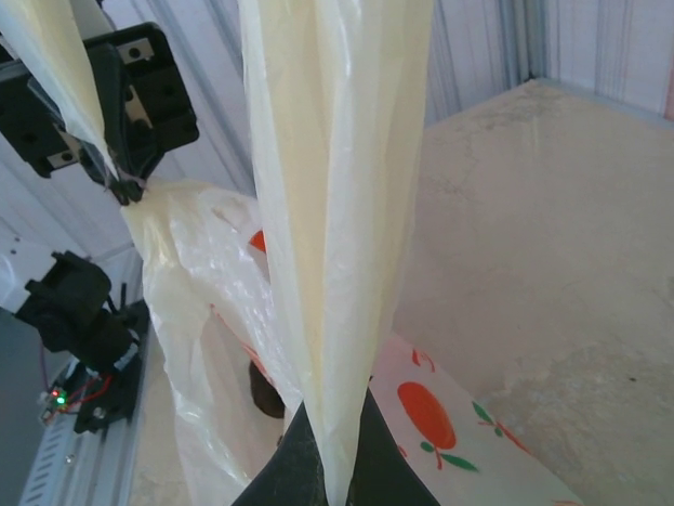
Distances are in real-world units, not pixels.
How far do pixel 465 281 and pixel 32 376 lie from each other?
1.973 feet

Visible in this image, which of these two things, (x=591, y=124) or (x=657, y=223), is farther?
(x=591, y=124)

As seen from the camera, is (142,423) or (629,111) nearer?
(142,423)

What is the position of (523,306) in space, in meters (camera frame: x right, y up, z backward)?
(0.177, -0.050, -0.405)

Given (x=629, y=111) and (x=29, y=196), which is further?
(x=29, y=196)

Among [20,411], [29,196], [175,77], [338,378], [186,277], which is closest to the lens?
[338,378]

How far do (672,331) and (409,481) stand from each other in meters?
0.380

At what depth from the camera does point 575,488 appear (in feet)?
0.935

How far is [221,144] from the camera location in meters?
0.752

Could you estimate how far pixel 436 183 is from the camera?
23.82 inches

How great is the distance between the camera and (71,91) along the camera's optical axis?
162 millimetres

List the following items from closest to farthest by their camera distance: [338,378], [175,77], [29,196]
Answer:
[338,378] → [175,77] → [29,196]

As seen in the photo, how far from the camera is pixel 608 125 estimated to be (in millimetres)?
572

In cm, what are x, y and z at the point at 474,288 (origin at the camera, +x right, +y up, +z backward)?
(14.2, -3.7, -44.1)

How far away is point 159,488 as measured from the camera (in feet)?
1.294

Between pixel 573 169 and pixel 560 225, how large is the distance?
0.109m

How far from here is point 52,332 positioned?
46.0 centimetres

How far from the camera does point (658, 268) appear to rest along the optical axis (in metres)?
0.386

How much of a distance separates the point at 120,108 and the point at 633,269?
43.4 centimetres

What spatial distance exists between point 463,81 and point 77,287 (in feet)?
2.333

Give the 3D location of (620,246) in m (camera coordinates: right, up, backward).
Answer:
(0.278, 0.006, -0.417)

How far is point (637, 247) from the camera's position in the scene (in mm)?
409

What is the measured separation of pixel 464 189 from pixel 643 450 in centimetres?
36.1
